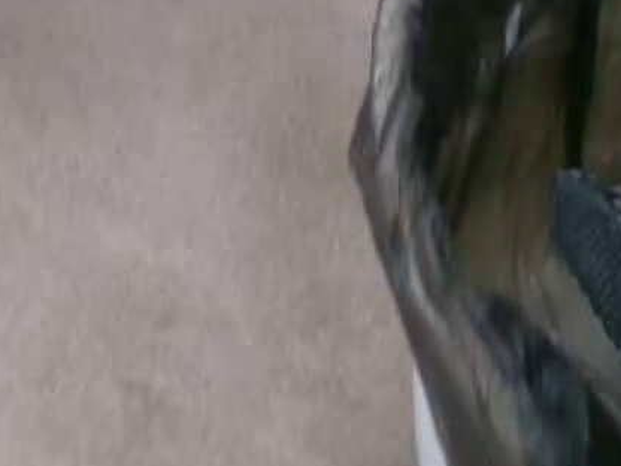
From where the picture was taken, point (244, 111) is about 58 centimeters away.
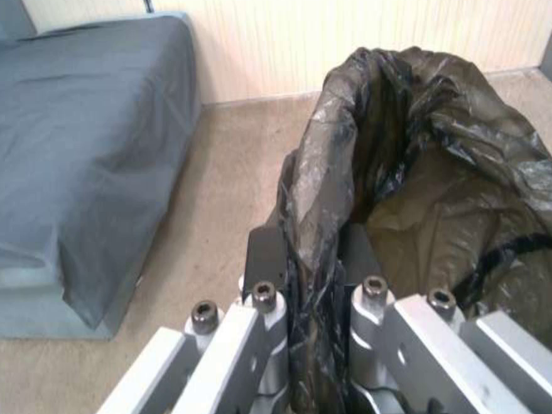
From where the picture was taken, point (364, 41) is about 107 centimeters away.
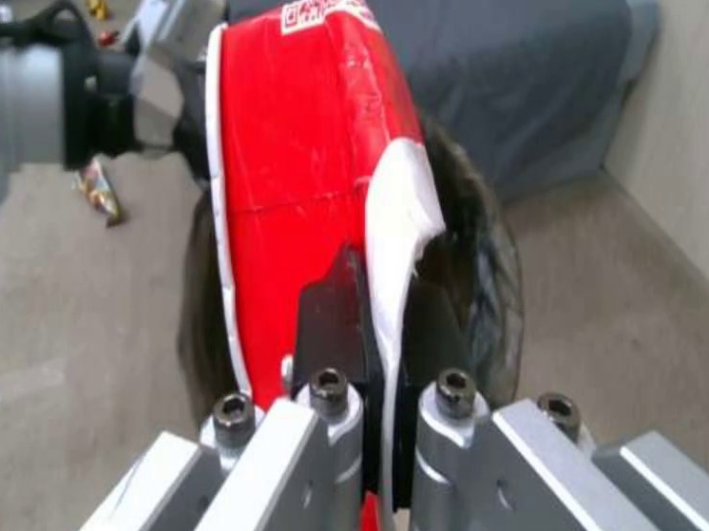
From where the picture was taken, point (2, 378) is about 75 centimeters away.
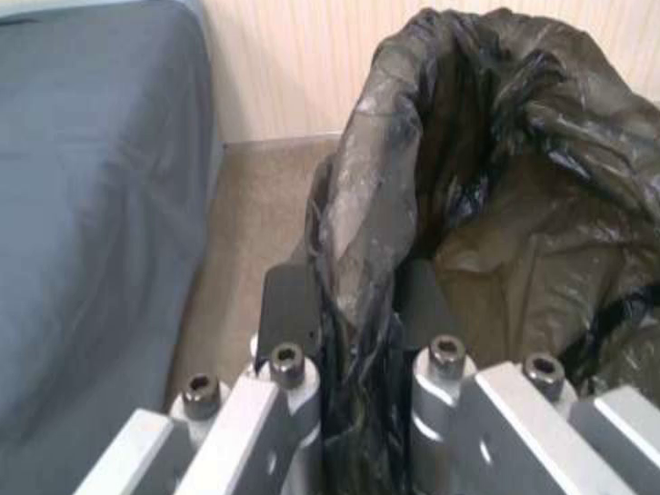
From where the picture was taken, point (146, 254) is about 51 centimeters away.
